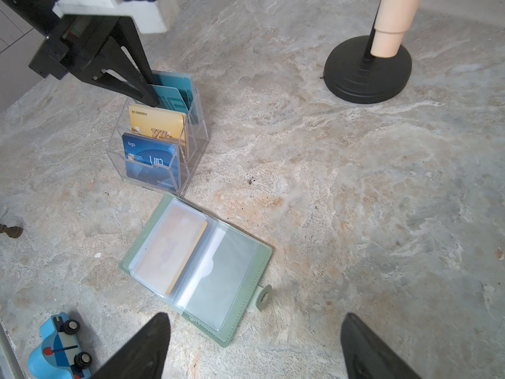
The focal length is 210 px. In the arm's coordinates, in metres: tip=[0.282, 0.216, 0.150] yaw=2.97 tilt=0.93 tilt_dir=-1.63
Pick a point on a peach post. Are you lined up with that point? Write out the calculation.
Peach post: pixel (391, 20)
Going straight down, the gripper lands at: (270, 320)
Error right in the picture: about 0.132 m
Error up in the picture: about 0.231 m
Picture right, in the arm's axes = (cos(yaw), sin(yaw)) = (cos(2.97), sin(2.97)) = (-0.985, 0.171)
Picture up, in the arm's axes = (-sin(yaw), cos(yaw)) = (-0.171, -0.985)
Move = error right * picture right + error up * picture up = 0.132 * (-0.985, 0.171) + 0.231 * (-0.171, -0.985) = (-0.170, -0.205) m
New position = tip + move = (0.282, 0.216) + (-0.170, -0.205) = (0.112, 0.011) m
Distance to move = sqrt((-0.170)^2 + (-0.205)^2) = 0.266 m
Lined up (within 0.02 m)? 0.266 >= 0.02, so no
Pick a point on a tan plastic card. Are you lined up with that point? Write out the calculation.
Tan plastic card: pixel (172, 249)
Going straight down, the gripper lands at: (270, 320)
Error right in the picture: about -0.109 m
Error up in the picture: about 0.069 m
Picture right, in the arm's axes = (cos(yaw), sin(yaw)) = (cos(2.97), sin(2.97)) = (-0.985, 0.171)
Picture up, in the arm's axes = (-sin(yaw), cos(yaw)) = (-0.171, -0.985)
Move = error right * picture right + error up * picture up = -0.109 * (-0.985, 0.171) + 0.069 * (-0.171, -0.985) = (0.096, -0.087) m
New position = tip + move = (0.282, 0.216) + (0.096, -0.087) = (0.378, 0.129) m
Distance to move = sqrt(0.096^2 + (-0.087)^2) = 0.130 m
Lined up (within 0.02 m)? 0.130 >= 0.02, so no
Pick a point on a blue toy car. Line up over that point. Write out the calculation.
Blue toy car: pixel (56, 347)
Going straight down, the gripper lands at: (270, 320)
Error right in the picture: about -0.215 m
Error up in the picture: about -0.021 m
Picture right, in the arm's axes = (cos(yaw), sin(yaw)) = (cos(2.97), sin(2.97)) = (-0.985, 0.171)
Picture up, in the arm's axes = (-sin(yaw), cos(yaw)) = (-0.171, -0.985)
Move = error right * picture right + error up * picture up = -0.215 * (-0.985, 0.171) + (-0.021) * (-0.171, -0.985) = (0.215, -0.016) m
New position = tip + move = (0.282, 0.216) + (0.215, -0.016) = (0.497, 0.200) m
Distance to move = sqrt(0.215^2 + (-0.016)^2) = 0.216 m
Lined up to begin with (within 0.02 m)? 0.216 >= 0.02, so no
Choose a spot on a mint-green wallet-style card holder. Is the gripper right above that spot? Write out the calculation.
Mint-green wallet-style card holder: pixel (198, 265)
Going straight down, the gripper lands at: (270, 320)
Error right in the picture: about -0.079 m
Error up in the picture: about 0.052 m
Picture right, in the arm's axes = (cos(yaw), sin(yaw)) = (cos(2.97), sin(2.97)) = (-0.985, 0.171)
Picture up, in the arm's axes = (-sin(yaw), cos(yaw)) = (-0.171, -0.985)
Move = error right * picture right + error up * picture up = -0.079 * (-0.985, 0.171) + 0.052 * (-0.171, -0.985) = (0.069, -0.065) m
New position = tip + move = (0.282, 0.216) + (0.069, -0.065) = (0.351, 0.151) m
Distance to move = sqrt(0.069^2 + (-0.065)^2) = 0.095 m
Lined up (within 0.02 m)? 0.095 >= 0.02, so no
